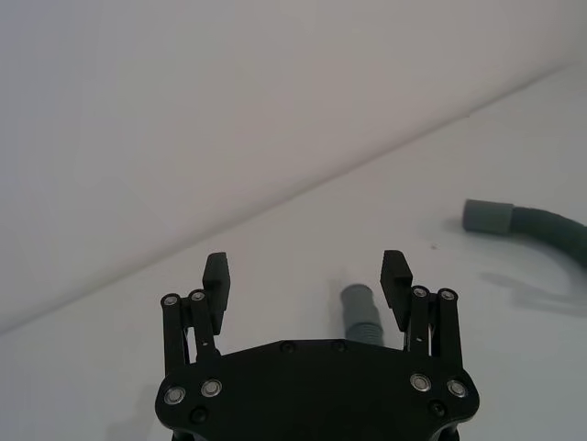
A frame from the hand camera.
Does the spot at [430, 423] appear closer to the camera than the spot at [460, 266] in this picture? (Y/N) Y
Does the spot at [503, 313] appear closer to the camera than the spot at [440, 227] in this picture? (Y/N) Y
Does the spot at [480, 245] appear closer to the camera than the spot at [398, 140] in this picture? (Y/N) Y
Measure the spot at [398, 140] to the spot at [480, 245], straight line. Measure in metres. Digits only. 0.205
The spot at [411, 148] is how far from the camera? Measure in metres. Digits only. 0.488
